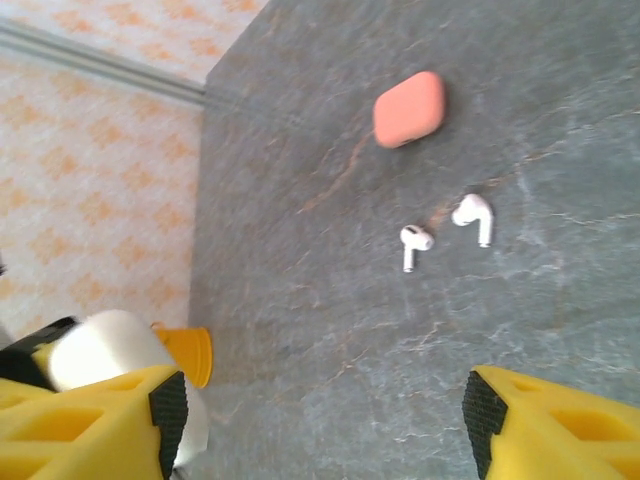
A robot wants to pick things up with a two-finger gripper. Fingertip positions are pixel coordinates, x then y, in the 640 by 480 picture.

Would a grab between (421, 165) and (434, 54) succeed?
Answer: Yes

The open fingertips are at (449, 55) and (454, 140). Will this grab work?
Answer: No

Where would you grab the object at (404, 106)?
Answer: [[382, 150], [451, 72]]

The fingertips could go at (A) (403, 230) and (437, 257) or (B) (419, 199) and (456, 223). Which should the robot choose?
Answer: A

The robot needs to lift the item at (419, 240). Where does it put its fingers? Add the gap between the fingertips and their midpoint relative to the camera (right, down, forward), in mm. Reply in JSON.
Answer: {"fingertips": [[396, 226], [446, 262]], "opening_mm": 54, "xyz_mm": [68, 5, 276]}

